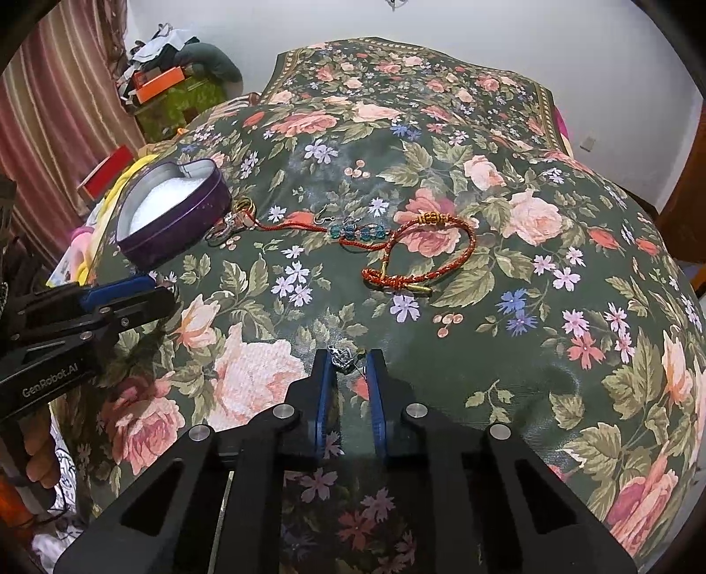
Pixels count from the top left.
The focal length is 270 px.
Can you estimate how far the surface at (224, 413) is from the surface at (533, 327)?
14 centimeters.
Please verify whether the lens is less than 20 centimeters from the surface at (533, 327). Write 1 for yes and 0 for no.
1
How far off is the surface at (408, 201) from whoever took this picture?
18 centimeters.
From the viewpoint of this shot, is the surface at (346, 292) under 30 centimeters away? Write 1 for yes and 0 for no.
1
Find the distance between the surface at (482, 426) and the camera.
8 centimeters.
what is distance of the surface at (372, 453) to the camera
9 centimeters.
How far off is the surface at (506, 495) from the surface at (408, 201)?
18 centimeters.
